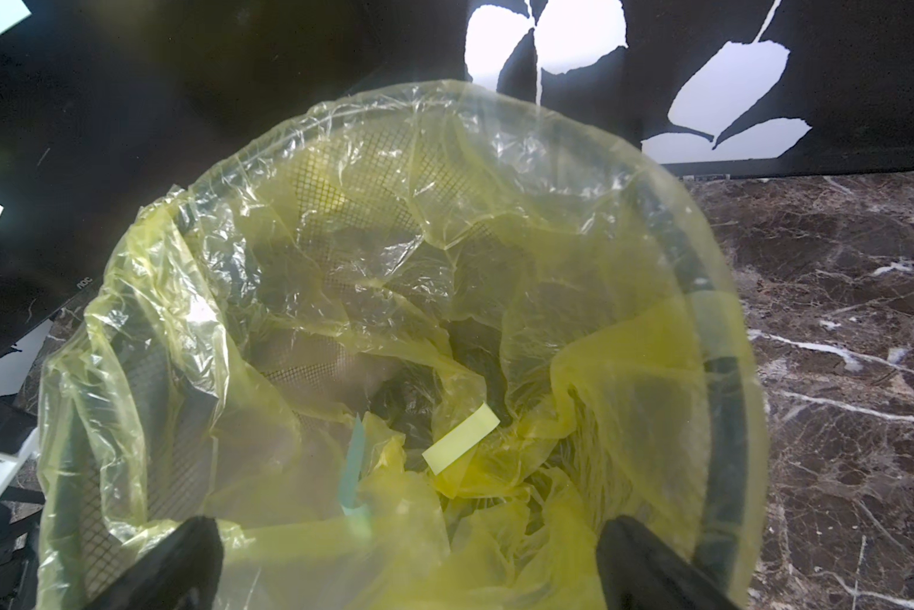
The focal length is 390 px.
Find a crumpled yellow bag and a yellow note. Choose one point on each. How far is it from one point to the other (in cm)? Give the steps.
Crumpled yellow bag: pixel (396, 222), depth ~ 23.6 cm
Yellow note: pixel (461, 438), depth ~ 32.4 cm
Offset in the image plane ~ 15.6 cm
Depth offset = 32.4 - 23.6 = 8.8 cm
Straight-line distance = sqrt(offset in the image plane**2 + depth offset**2) = sqrt(15.6**2 + 8.8**2) = 17.9 cm
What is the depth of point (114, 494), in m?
0.148
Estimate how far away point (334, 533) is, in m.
0.166
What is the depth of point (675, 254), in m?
0.119
